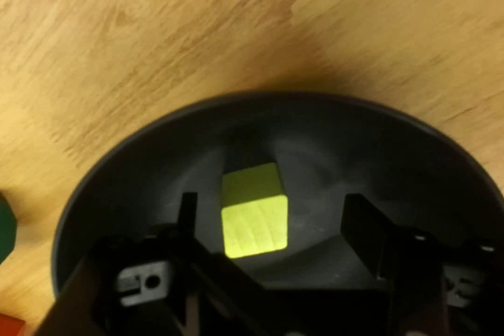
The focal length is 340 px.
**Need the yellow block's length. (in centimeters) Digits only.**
4.2

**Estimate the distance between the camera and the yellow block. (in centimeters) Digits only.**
14.6

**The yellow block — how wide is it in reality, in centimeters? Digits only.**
2.8

